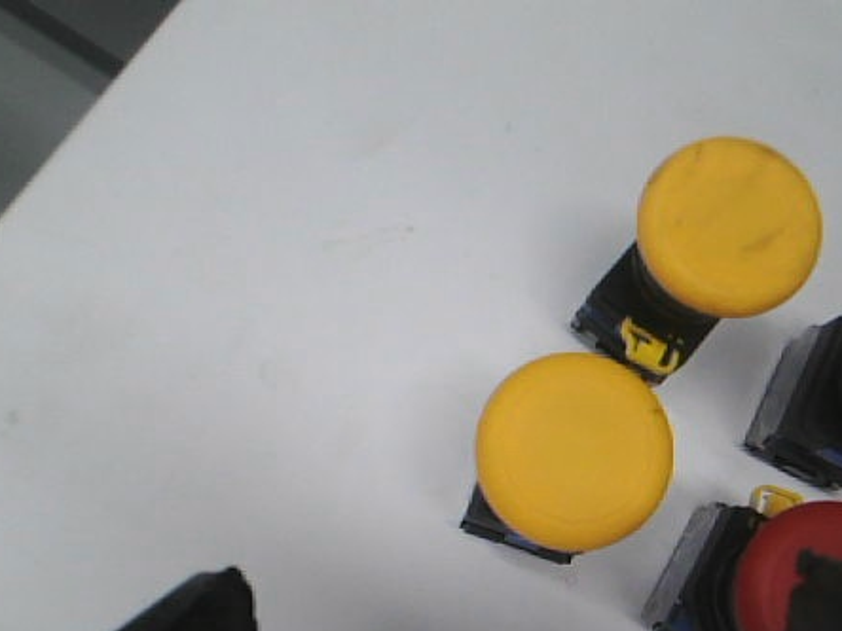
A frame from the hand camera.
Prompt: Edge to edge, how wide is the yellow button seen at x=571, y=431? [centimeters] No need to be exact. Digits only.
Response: 4

